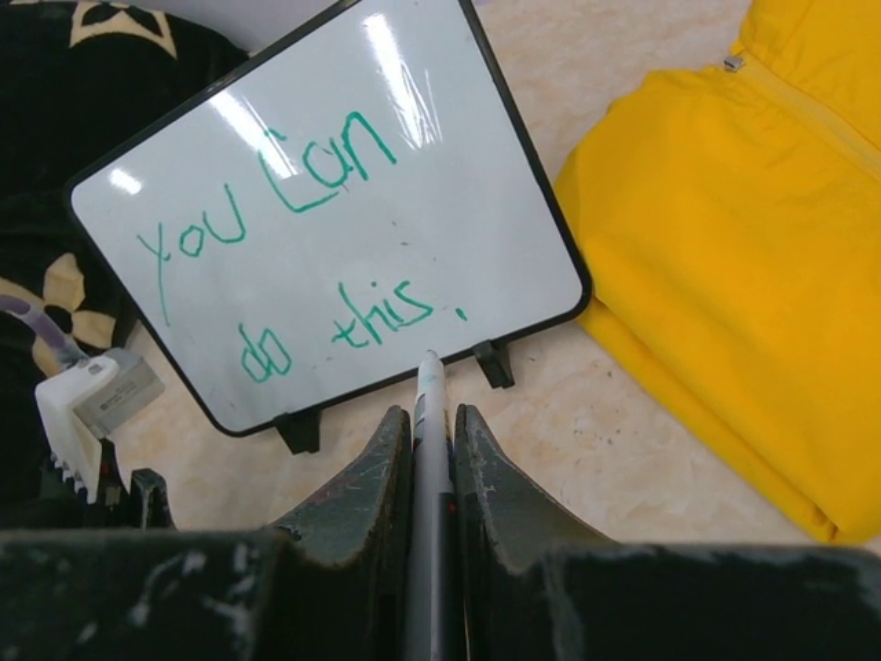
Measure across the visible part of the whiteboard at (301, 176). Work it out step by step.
True size ≈ 20.9 cm
Endpoints: (251, 61), (390, 380)
Apparent size = sqrt((390 - 251)^2 + (380 - 61)^2) = 348 px
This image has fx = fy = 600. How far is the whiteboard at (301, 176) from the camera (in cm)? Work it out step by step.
Distance from the camera = focal length * true size / apparent size = 600 * 20.9 / 348 = 36.0 cm
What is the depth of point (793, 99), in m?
0.35
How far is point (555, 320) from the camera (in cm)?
36.0
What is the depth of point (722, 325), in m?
0.31
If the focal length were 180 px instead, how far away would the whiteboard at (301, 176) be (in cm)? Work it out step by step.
Distance from the camera = focal length * true size / apparent size = 180 * 20.9 / 348 = 10.8 cm
